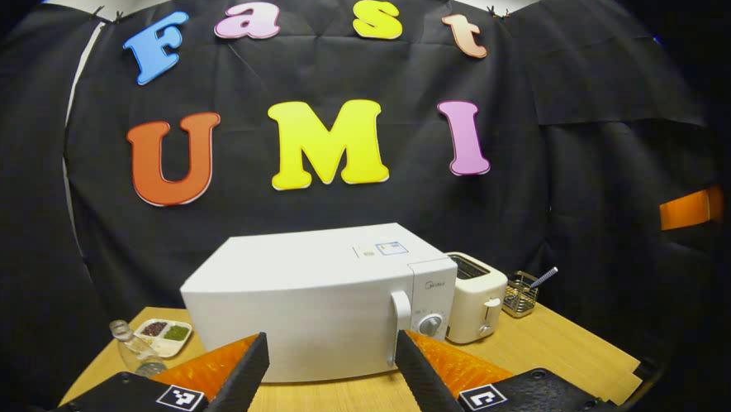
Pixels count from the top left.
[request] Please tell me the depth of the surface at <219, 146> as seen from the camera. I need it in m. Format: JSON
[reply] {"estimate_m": 0.622}
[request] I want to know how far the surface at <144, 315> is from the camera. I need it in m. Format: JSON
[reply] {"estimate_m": 0.461}
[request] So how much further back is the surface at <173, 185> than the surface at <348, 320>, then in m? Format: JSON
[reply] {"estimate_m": 0.260}
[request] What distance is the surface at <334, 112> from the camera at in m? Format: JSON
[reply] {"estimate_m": 0.712}
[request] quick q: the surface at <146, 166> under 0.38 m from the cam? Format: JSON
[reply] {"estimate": false}
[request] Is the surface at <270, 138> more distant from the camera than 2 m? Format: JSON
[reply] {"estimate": false}
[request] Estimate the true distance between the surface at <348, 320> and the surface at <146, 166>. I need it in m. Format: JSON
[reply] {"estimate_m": 0.697}
